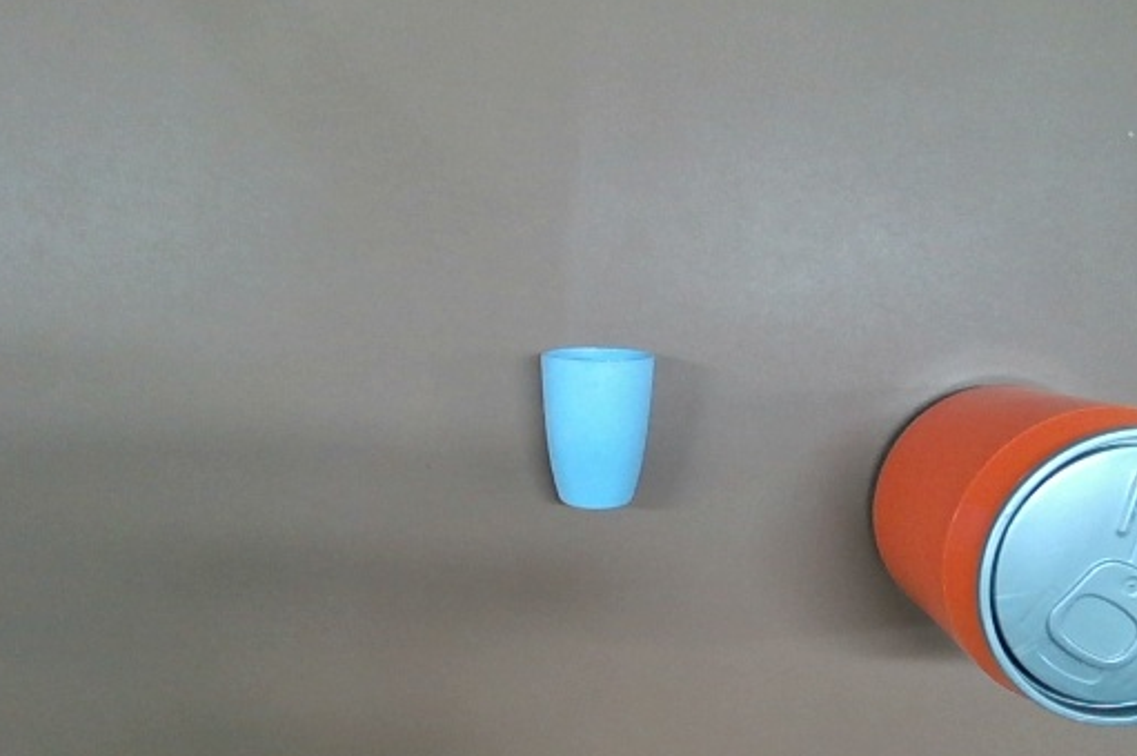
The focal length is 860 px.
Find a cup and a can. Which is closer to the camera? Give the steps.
Cup: pixel (595, 385), depth: about 57.3 cm
Can: pixel (1089, 543), depth: about 45.9 cm
Compare the depths: 45.9 < 57.3
Answer: can
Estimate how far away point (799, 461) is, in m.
0.644
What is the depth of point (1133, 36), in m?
0.580
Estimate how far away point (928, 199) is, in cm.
60.4
